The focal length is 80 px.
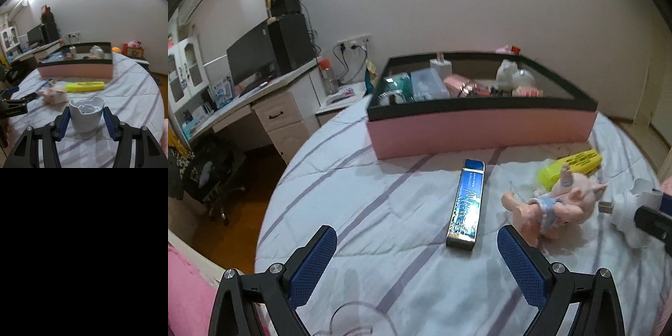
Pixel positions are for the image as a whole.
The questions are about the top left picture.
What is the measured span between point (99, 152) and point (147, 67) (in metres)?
1.239

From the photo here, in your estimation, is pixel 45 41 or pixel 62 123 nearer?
pixel 62 123

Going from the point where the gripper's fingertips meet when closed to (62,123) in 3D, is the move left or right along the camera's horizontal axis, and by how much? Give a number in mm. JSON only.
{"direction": "left", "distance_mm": 28}

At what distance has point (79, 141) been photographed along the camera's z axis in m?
0.105

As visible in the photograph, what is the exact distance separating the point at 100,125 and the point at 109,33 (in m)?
1.337

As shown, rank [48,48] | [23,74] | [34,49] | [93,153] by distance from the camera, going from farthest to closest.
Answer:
1. [23,74]
2. [34,49]
3. [48,48]
4. [93,153]

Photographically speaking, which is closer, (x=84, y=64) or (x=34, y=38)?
(x=84, y=64)

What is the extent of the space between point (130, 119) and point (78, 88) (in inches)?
5.22

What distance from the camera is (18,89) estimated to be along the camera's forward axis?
204mm

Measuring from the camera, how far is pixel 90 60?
0.655 ft

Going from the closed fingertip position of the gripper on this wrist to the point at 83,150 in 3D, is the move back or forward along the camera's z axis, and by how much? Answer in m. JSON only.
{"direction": "back", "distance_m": 0.035}

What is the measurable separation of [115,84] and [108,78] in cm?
2.9

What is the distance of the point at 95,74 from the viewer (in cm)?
22.0

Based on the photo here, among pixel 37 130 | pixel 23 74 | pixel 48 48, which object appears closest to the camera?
pixel 37 130

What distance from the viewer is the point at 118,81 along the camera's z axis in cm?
19.9

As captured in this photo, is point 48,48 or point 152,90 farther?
point 48,48

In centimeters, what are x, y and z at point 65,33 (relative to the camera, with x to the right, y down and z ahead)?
(-33.3, -93.5, 121.5)

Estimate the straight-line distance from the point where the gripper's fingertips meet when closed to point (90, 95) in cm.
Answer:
5.6

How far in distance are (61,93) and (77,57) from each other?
9.71 inches

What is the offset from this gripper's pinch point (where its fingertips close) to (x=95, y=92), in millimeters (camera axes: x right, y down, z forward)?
(20, -23, 56)

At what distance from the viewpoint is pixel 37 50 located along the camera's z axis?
971 mm

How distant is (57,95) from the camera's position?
0.156m

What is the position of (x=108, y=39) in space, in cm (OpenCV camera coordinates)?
(38.9, -74.1, 112.5)

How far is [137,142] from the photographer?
0.162 feet

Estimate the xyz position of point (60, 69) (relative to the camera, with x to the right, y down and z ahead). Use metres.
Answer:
(-0.075, -0.047, 0.243)

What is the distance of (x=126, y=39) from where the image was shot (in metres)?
1.012

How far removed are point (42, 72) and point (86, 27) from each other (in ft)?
3.988
